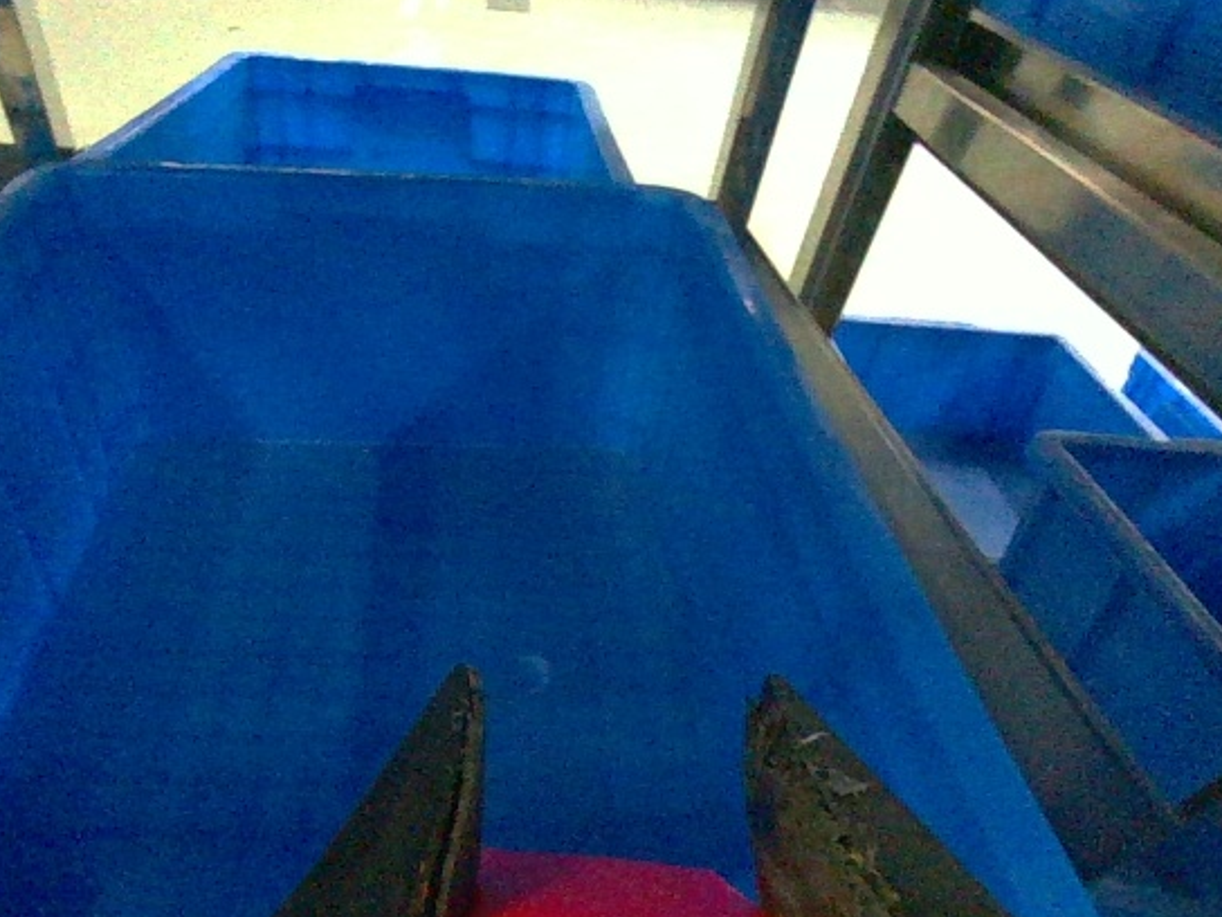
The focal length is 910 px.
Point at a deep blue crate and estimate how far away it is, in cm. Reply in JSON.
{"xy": [254, 111], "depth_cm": 83.1}
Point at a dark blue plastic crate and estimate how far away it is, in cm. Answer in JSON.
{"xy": [205, 455], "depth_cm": 51.2}
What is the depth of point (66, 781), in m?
0.35
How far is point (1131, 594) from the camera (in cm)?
58.3
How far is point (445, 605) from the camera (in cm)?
45.6
